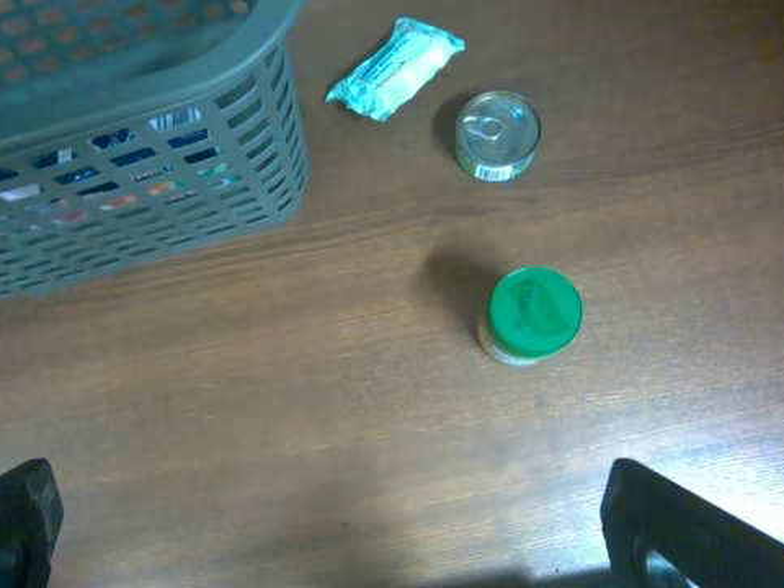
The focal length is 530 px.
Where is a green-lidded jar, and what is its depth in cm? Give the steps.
Location: (531, 317)
Edge pixels: (496, 285), (560, 348)
Apparent size = √((560 - 496)² + (348 - 285)²) = 90 px
Real size ≈ 6.3 cm
Distance = focal length · real size / apparent size = 530 · 6.3 / 90 = 37.1 cm
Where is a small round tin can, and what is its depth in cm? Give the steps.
Location: (498, 123)
Edge pixels: (498, 92), (498, 180)
Apparent size = 180 - 92 = 88 px
Real size ≈ 8.0 cm
Distance = focal length · real size / apparent size = 530 · 8.0 / 88 = 48.2 cm
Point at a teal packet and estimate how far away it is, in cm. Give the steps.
Location: (391, 75)
Edge pixels: (356, 112), (437, 28)
Apparent size = √((437 - 356)² + (112 - 28)²) = 117 px
Real size ≈ 11.5 cm
Distance = focal length · real size / apparent size = 530 · 11.5 / 117 = 52.1 cm
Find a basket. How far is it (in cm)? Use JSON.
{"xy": [61, 139], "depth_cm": 24.6}
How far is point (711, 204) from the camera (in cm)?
46.8
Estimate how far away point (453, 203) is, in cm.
50.0
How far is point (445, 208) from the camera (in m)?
0.500
